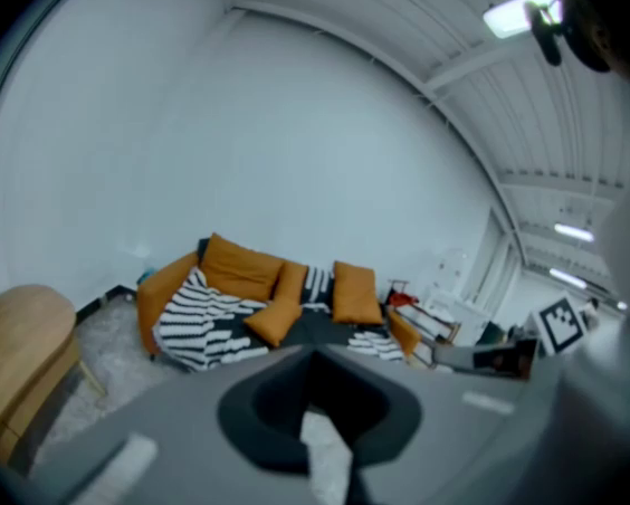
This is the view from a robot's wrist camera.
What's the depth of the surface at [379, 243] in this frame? 145.6cm
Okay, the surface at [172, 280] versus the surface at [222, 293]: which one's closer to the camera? The surface at [172, 280]
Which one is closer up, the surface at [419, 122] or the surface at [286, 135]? The surface at [286, 135]
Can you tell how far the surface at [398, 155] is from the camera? 136.5cm
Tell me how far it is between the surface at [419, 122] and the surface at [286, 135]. 140.8cm
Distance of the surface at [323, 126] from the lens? 114.5cm
